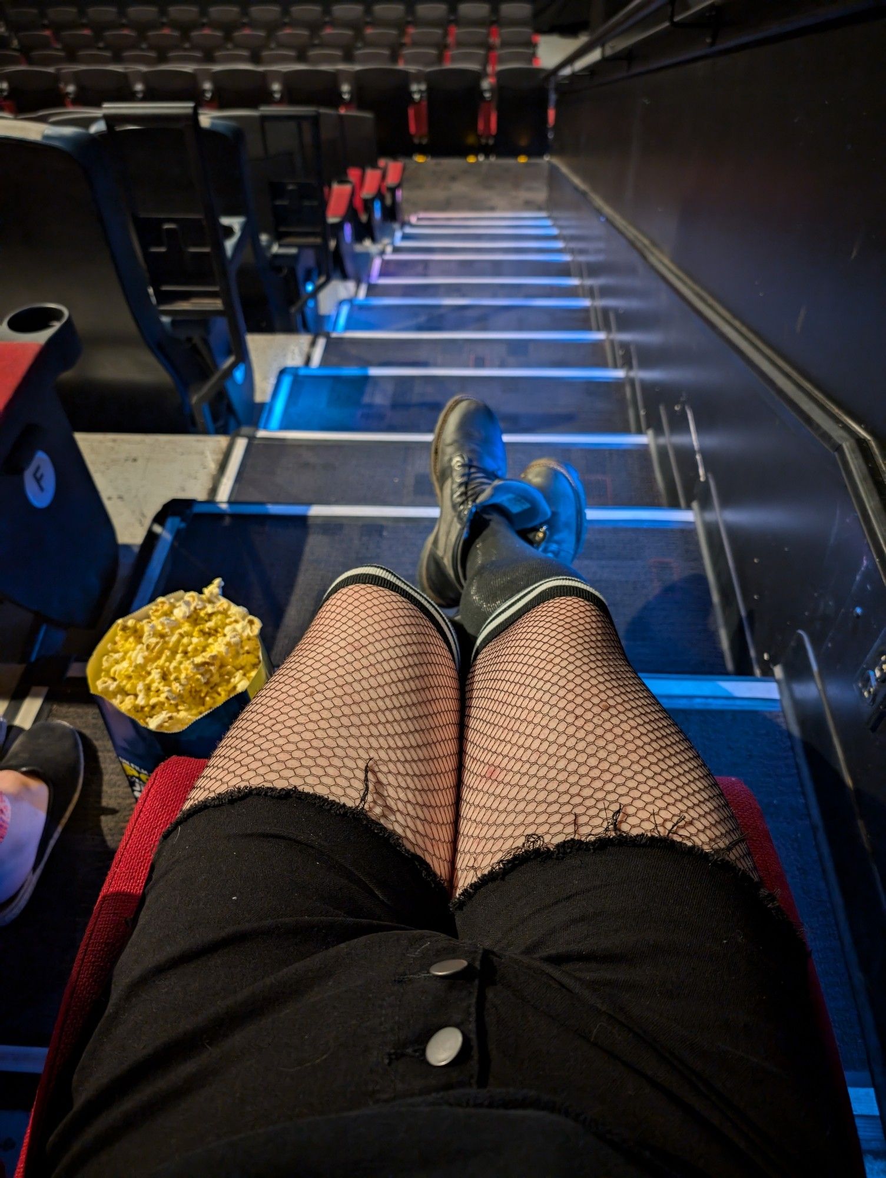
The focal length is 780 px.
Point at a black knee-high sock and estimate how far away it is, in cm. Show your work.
Pixel: (501, 571)
Opposite edges: (458, 618), (528, 543)
Span in pixels = √((528 - 458)² + (618 - 543)²) = 103 px
Actual span ≈ 12.1 cm
Depth = focal length × actual span / span in pixels = 780 × 12.1 / 103 = 91.6 cm
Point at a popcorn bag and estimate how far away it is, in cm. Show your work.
Pixel: (176, 677)
Opposite edges: (115, 750), (237, 606)
Span in pixels = √((237 - 115)² + (750 - 606)²) = 189 px
Actual span ≈ 21.0 cm
Depth = focal length × actual span / span in pixels = 780 × 21.0 / 189 = 86.7 cm
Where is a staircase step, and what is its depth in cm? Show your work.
Pixel: (384, 536)
Opposite edges: (158, 545), (709, 597)
Span in pixels = √((709 - 158)² + (597 - 545)²) = 553 px
Actual span ≈ 89.2 cm
Depth = focal length × actual span / span in pixels = 780 × 89.2 / 553 = 125.8 cm
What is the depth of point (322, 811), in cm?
61.4
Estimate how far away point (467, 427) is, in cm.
130.0
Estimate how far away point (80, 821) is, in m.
0.934
